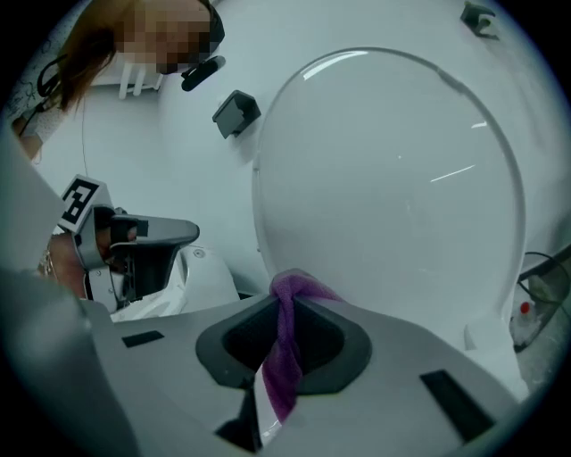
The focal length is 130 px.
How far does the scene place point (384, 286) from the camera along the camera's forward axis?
12.9 centimetres

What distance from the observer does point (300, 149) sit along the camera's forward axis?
0.163m

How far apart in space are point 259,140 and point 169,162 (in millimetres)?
1452

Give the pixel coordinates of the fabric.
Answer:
(286, 353)

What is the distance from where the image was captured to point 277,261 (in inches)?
8.38

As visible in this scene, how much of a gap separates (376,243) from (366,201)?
0.154 ft

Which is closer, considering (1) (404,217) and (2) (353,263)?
(1) (404,217)

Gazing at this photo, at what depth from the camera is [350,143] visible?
0.129 meters

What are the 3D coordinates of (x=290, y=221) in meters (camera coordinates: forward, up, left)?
(0.188, 0.011, -0.005)

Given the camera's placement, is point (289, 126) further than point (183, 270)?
No

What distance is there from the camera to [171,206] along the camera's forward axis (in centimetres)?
104.7

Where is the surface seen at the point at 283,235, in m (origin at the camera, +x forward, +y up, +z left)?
(0.198, -0.008, 0.005)

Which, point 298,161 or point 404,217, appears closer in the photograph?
point 404,217

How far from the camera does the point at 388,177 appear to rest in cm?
11.4

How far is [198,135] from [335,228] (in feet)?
3.268

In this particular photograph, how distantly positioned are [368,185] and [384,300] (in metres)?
0.136

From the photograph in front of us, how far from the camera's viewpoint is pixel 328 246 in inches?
6.40

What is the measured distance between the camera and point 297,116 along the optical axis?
6.12 inches
